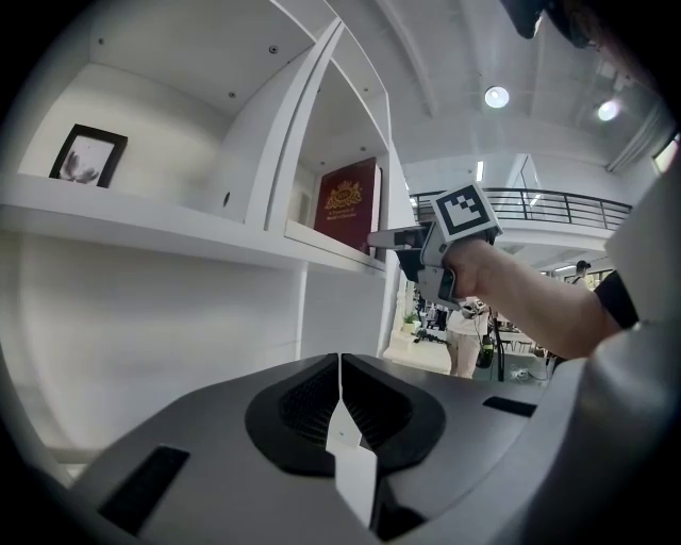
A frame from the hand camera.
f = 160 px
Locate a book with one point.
(346, 202)
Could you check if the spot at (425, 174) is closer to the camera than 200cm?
No
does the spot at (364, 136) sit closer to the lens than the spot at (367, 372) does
No
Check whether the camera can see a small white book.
No
